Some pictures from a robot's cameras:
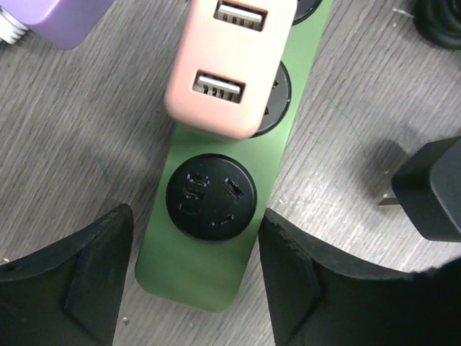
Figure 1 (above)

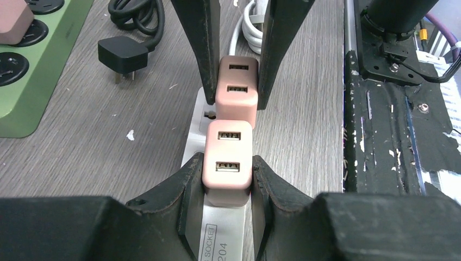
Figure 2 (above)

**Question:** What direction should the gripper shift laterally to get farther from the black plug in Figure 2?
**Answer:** Right.

